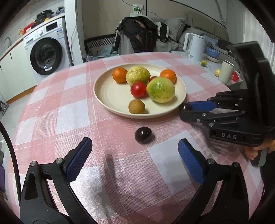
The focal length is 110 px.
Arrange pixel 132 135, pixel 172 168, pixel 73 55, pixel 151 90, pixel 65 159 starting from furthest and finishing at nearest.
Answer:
pixel 73 55, pixel 151 90, pixel 132 135, pixel 172 168, pixel 65 159

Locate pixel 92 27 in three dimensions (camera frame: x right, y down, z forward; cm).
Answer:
(-69.8, -131.9, 126.5)

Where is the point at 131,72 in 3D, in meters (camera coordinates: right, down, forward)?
(-0.008, -0.075, 0.214)

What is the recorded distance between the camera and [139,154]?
5.43 inches

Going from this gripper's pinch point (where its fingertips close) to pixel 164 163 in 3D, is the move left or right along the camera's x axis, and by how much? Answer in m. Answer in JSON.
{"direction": "right", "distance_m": 0.041}

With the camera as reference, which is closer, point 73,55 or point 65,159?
point 65,159

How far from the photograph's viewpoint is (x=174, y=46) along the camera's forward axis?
41.57 inches

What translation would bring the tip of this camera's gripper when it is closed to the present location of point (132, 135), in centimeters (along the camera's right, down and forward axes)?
(-0.4, 0.7, 3.0)

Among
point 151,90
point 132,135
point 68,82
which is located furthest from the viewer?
point 68,82

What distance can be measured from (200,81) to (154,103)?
19.6 centimetres

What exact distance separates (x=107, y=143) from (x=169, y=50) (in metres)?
1.23

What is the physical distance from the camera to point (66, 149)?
0.14 meters

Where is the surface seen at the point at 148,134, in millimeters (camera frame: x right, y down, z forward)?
(19, 36, 142)

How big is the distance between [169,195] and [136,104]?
144 mm

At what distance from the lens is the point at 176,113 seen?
7.48 inches

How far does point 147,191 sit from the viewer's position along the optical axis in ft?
0.33

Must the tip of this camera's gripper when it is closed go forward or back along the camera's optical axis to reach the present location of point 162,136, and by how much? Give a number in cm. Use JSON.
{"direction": "forward", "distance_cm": 2.7}

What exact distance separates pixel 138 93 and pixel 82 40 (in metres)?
1.48

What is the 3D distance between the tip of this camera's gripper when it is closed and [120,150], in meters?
0.04

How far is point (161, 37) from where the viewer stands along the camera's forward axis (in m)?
0.99

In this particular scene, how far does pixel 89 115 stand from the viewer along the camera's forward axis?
190 millimetres

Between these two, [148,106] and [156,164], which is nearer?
[156,164]

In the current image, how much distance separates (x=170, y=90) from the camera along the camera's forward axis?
7.05 inches

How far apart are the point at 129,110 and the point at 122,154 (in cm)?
7.1

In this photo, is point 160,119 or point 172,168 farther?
point 160,119

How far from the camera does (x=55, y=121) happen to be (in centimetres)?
17.7

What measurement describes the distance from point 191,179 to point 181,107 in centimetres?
12.3
